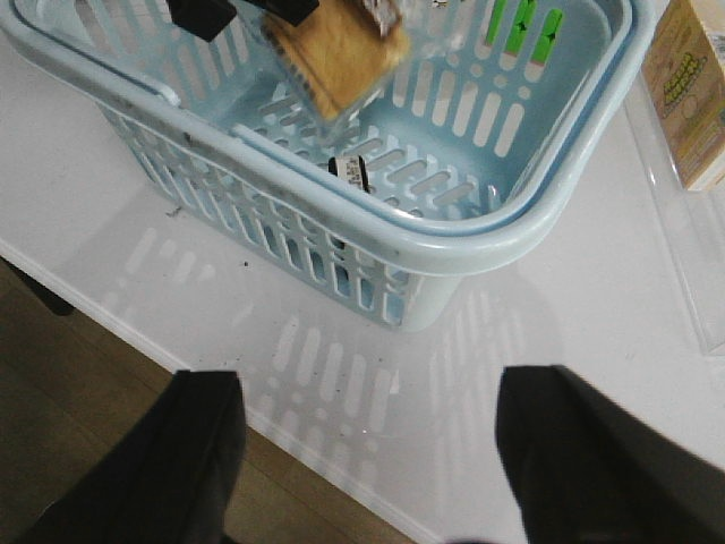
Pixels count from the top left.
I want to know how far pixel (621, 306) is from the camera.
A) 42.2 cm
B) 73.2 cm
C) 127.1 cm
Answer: A) 42.2 cm
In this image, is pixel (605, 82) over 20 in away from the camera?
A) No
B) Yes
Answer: A) No
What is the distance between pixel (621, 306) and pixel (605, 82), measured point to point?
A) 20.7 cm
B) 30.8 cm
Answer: A) 20.7 cm
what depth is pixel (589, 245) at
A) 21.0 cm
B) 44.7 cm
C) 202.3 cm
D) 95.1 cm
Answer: B) 44.7 cm
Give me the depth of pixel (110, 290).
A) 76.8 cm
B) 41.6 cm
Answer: B) 41.6 cm
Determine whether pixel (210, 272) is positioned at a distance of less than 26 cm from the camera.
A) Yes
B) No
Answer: B) No
